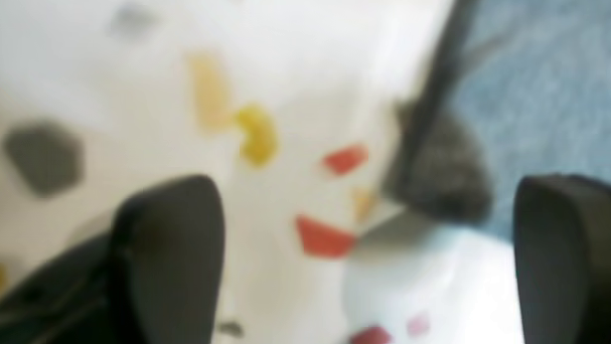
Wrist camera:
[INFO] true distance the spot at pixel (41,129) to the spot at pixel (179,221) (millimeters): 43
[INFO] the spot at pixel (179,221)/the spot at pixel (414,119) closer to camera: spot at pixel (179,221)
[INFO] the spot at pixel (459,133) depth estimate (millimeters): 129
